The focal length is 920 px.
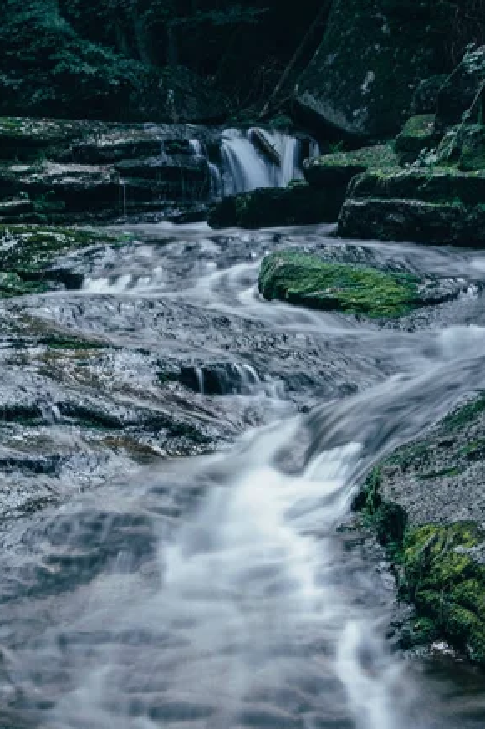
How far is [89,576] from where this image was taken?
157 inches

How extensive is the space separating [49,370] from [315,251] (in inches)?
152

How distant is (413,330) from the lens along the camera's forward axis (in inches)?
296

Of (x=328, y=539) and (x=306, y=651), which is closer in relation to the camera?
(x=306, y=651)

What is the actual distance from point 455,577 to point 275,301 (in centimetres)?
541

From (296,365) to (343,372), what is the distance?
339mm

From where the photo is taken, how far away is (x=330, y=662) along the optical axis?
10.6ft

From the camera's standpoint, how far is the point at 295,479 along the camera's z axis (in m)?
5.21

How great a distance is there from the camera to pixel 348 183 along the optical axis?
1116 cm

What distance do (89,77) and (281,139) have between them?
4864 mm

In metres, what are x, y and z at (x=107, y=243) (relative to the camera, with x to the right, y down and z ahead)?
(-1.55, -1.39, 10.61)

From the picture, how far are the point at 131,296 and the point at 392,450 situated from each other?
375cm

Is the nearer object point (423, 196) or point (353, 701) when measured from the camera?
point (353, 701)

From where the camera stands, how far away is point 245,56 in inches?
755

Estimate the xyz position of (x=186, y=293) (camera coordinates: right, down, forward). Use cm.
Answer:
(-56, -71, 923)

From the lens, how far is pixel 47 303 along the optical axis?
7.79 m

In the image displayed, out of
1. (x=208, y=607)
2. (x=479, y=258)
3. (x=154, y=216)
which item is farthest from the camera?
(x=154, y=216)

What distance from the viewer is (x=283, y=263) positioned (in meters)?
8.72

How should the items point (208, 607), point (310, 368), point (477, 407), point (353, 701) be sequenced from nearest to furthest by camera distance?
point (353, 701) → point (208, 607) → point (477, 407) → point (310, 368)

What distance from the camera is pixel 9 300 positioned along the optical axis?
8018mm

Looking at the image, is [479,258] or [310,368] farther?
[479,258]

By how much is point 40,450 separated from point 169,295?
168 inches

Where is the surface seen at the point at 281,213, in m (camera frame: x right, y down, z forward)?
(0.49, -1.91, 11.71)
